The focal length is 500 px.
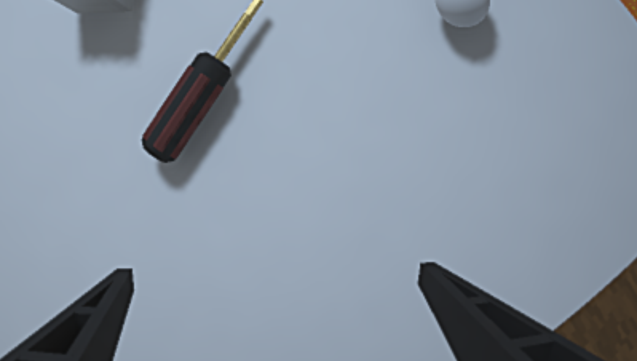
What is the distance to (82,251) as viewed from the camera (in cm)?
25.2

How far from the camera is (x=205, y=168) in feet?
0.800

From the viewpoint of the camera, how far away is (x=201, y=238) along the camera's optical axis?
0.243 metres

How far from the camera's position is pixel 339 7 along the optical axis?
237 millimetres

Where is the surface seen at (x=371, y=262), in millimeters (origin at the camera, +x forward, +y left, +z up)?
(231, -25, -38)

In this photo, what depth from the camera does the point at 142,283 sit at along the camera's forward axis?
9.69 inches

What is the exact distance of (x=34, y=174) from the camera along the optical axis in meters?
0.258

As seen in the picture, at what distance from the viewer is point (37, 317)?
0.836 ft

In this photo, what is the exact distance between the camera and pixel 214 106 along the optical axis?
0.244 meters

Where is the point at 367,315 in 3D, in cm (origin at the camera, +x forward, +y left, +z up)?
(23.0, -2.4, -6.3)

